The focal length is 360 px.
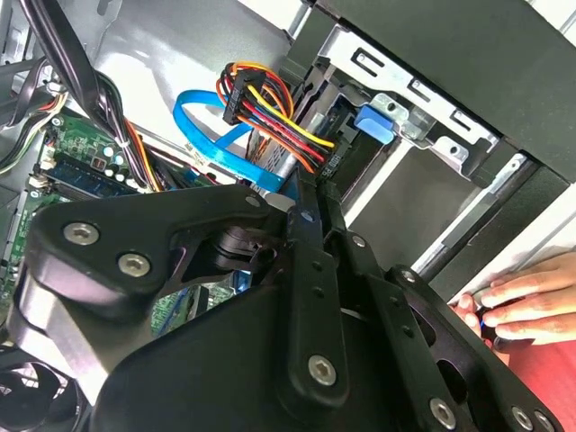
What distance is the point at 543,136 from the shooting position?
0.139m

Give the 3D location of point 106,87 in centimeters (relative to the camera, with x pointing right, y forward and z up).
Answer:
(-11.1, 21.8, 7.8)

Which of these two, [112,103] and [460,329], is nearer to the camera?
[460,329]

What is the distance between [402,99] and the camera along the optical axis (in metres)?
0.144

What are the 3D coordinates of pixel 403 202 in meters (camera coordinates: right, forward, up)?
(0.078, 0.237, 0.007)

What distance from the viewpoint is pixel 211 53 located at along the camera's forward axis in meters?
0.276

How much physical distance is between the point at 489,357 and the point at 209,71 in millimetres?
267

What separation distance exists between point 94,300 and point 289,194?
0.093 metres

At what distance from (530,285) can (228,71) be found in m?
0.384

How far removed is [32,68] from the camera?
195mm

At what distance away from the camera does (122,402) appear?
0.053 m

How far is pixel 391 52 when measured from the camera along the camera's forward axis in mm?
123

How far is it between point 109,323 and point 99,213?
24 mm

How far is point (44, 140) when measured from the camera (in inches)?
11.00

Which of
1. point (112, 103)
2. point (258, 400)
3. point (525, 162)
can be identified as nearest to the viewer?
point (258, 400)

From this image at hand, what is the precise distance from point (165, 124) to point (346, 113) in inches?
7.73

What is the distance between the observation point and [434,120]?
148 mm

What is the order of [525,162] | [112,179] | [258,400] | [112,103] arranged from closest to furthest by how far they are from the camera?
[258,400]
[525,162]
[112,103]
[112,179]

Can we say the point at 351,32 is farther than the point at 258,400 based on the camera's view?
Yes

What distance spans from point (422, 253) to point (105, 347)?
0.486ft

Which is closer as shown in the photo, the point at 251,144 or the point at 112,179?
the point at 251,144

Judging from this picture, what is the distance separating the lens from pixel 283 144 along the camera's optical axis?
0.516ft

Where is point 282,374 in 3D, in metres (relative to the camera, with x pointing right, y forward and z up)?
(-0.001, 0.065, -0.030)
